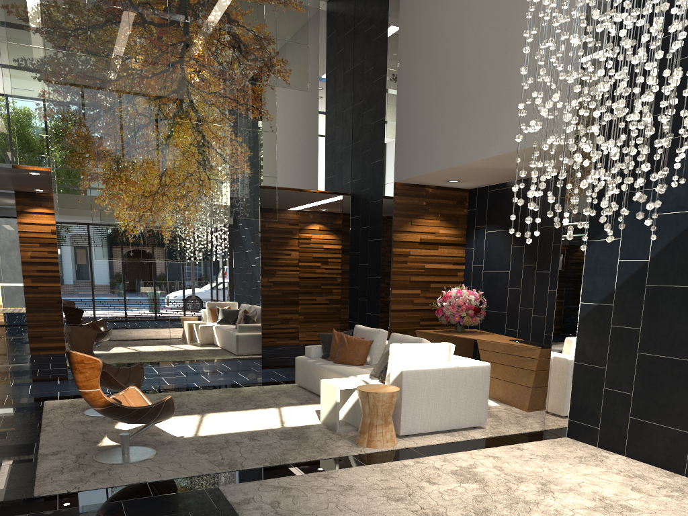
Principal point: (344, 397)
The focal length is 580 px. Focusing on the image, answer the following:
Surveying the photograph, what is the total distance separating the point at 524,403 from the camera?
672 cm

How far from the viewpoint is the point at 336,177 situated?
9.20 meters

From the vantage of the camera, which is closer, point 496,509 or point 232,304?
point 496,509

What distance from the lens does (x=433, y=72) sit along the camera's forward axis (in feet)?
23.4

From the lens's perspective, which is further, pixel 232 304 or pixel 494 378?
pixel 232 304

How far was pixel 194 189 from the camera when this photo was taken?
745cm

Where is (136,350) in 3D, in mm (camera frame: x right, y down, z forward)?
(-3013, -678, 8395)

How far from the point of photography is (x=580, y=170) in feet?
17.3

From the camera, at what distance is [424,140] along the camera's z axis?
292 inches

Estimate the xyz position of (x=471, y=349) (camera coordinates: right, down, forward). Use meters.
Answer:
(1.94, -0.73, 8.78)

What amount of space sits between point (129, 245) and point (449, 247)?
4555mm

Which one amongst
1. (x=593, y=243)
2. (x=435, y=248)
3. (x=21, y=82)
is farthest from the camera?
(x=435, y=248)

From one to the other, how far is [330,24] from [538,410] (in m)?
6.55

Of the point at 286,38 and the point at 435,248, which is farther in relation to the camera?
the point at 435,248

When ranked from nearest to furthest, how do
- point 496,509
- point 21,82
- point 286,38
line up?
point 496,509, point 21,82, point 286,38

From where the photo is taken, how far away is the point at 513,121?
5.98 m

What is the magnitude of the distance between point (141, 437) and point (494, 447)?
10.7ft

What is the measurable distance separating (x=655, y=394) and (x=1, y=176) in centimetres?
883

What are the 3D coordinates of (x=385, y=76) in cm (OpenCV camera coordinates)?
(58, -452, 815)

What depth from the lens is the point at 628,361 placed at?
4.96 meters

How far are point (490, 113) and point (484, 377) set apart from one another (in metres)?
2.93

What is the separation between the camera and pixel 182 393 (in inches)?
289

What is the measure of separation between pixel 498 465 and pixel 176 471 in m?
2.58
